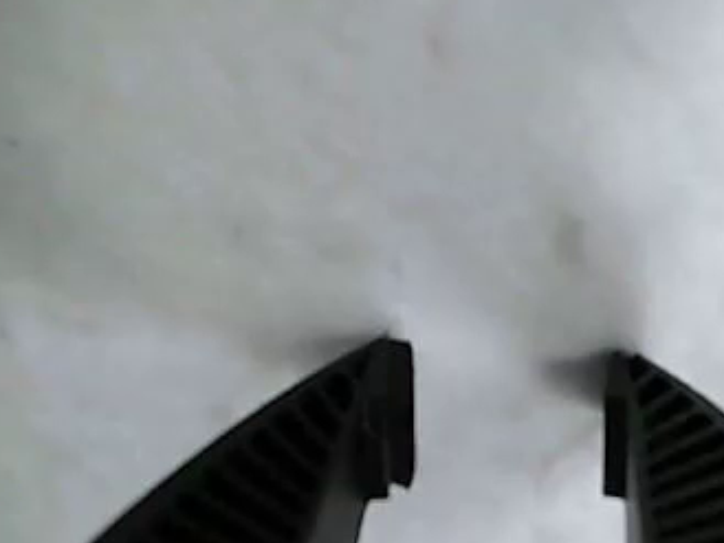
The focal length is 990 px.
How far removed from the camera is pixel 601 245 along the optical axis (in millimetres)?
138

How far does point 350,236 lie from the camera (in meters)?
0.141

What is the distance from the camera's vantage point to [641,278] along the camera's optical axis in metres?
0.140

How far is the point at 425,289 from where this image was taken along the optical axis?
145 mm

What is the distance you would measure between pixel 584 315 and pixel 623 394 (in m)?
0.021

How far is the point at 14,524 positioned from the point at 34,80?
0.272 ft

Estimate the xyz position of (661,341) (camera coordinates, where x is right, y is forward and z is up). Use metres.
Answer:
(0.045, 0.146, -0.011)

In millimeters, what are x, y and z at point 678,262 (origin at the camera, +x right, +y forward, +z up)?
(45, 138, 1)

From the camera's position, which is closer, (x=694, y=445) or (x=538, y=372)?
(x=694, y=445)

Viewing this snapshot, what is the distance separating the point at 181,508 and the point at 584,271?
0.218ft

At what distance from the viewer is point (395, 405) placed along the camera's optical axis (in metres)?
0.134

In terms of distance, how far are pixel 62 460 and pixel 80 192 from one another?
51mm

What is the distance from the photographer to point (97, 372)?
15.8 cm

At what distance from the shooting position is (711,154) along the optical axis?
5.08 inches

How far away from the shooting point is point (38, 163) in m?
0.139

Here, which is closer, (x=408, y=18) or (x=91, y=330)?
(x=408, y=18)

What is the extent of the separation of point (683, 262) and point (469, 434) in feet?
0.147

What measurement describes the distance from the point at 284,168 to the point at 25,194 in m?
0.036

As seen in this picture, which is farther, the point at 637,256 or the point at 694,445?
the point at 637,256

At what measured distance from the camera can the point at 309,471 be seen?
0.110 metres

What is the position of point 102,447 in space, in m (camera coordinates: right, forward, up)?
(-0.042, 0.167, -0.028)
